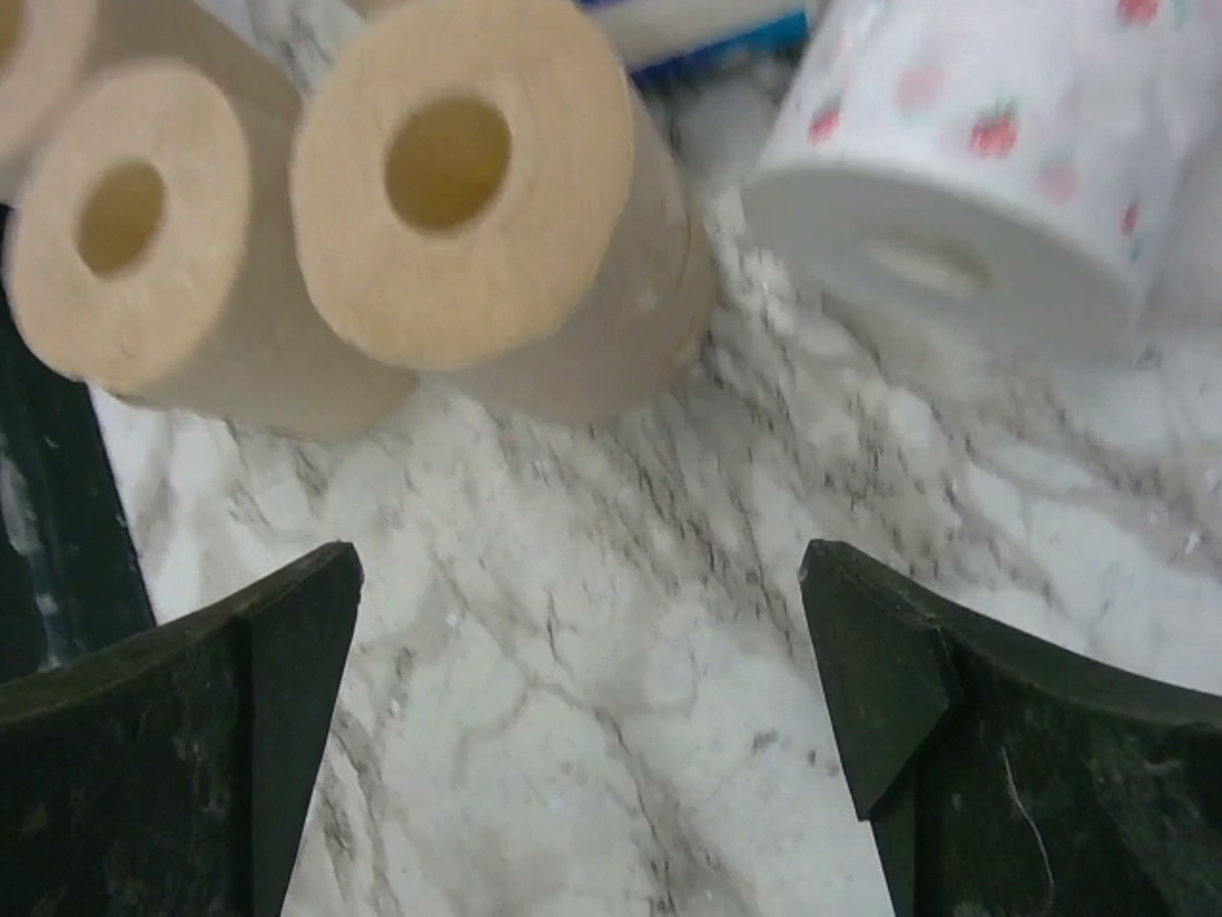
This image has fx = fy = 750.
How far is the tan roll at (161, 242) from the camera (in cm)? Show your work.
Real size ≈ 12.4 cm
Opposite edges: (87, 92), (250, 423)
Size in the image = √((250 - 87)² + (423 - 92)²) = 369 px
Distance = focal length × real size / size in the image = 750 × 12.4 / 369 = 25.2 cm
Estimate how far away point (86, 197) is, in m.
0.25
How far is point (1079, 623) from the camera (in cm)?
23.4
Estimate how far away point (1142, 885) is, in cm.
6.1
